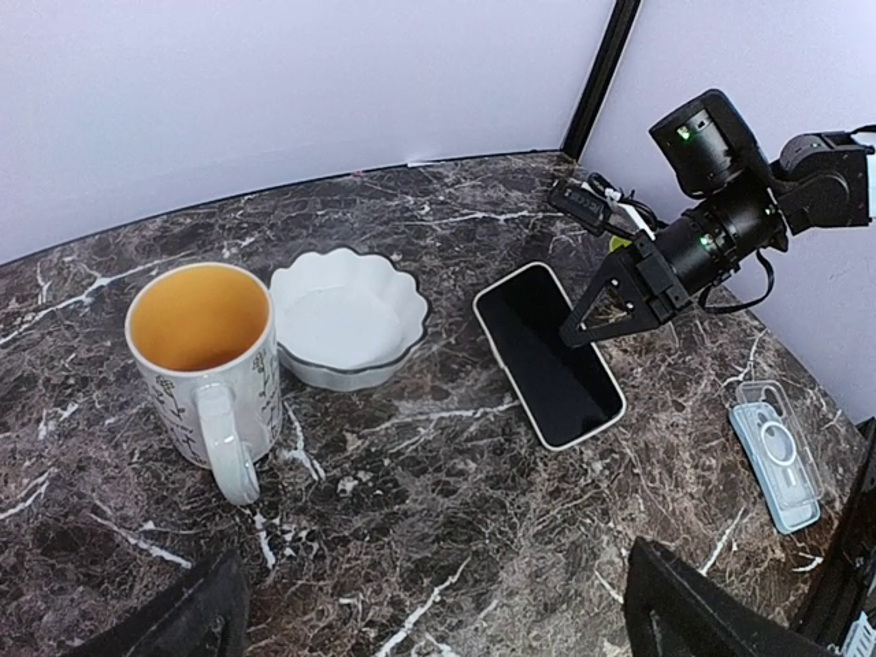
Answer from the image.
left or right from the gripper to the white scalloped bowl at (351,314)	left
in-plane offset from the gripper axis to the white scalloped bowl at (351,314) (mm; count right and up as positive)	(-71, -66)
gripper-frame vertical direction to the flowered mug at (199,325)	down
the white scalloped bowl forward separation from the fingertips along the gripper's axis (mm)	319
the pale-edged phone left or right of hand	right
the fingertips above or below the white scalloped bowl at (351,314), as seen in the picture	below
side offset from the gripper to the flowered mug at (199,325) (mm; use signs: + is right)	-153
